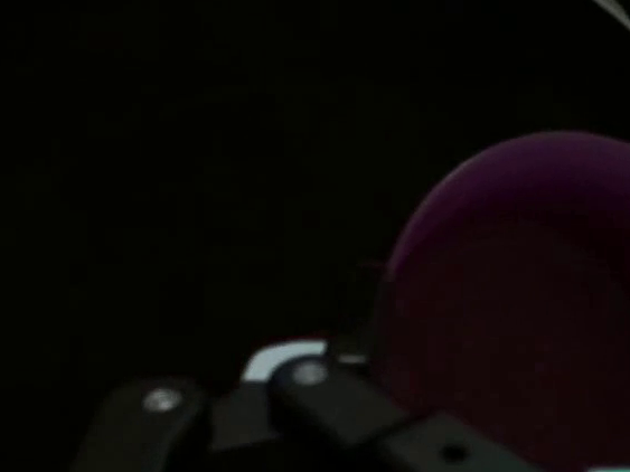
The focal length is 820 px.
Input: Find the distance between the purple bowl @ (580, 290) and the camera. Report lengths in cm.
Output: About 20.4 centimeters.
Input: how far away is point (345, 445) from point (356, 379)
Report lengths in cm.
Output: About 1.9 centimeters.
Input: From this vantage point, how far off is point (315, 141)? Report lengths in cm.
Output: About 22.8 centimeters.
